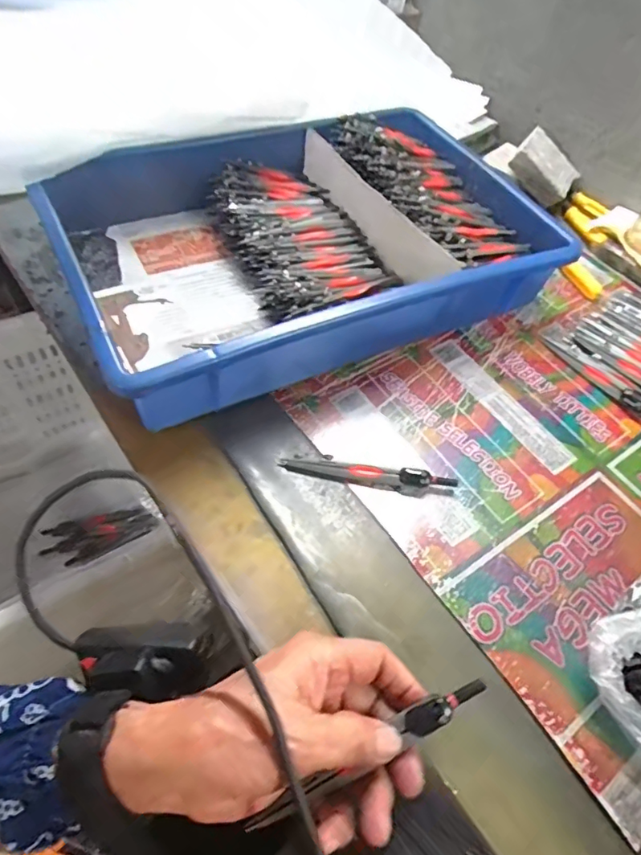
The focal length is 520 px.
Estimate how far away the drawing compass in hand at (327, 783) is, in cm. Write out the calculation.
Edges: (244, 828), (483, 682)
Physical span ≈ 13.6 cm
Span in pixels = sqrt((483 - 244)^2 + (828 - 682)^2) = 280 px
Depth = focal length * physical span / span in pixels = 520 * 13.6 / 280 = 25.3 cm
